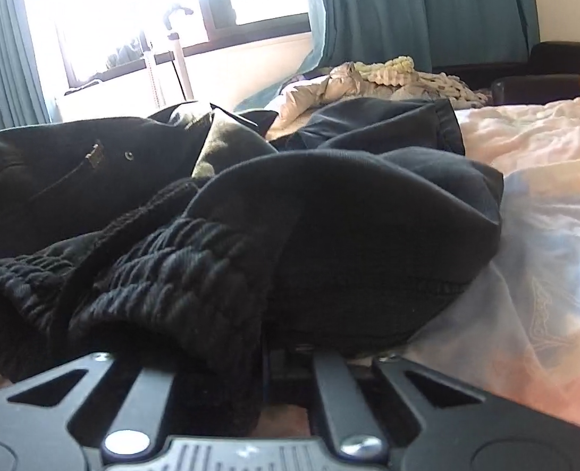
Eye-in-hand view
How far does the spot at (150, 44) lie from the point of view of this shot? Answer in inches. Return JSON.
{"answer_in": 49.4}

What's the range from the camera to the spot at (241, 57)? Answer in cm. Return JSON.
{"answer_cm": 162.4}

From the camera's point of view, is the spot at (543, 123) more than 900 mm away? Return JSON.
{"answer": false}

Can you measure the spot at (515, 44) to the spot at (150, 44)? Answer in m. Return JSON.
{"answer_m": 1.668}

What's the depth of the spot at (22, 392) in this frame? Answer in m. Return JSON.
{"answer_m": 0.061}

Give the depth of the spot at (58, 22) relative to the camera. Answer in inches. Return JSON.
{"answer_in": 60.9}

